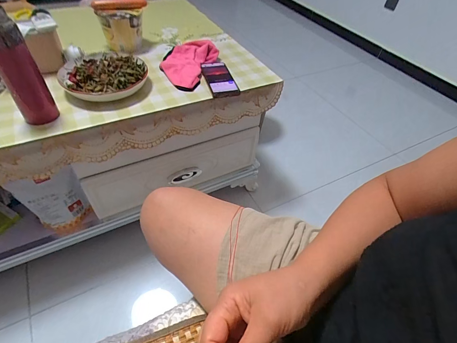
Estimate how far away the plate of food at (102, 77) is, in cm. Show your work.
Opposite edges: (57, 81), (148, 73)
Physical size ≈ 23.1 cm
Size in the image = sqrt((148 - 57)^2 + (81 - 73)^2) = 91 px
Focal length ≈ 270 px
Depth = focal length * physical size / size in the image = 270 * 23.1 / 91 = 68.5 cm
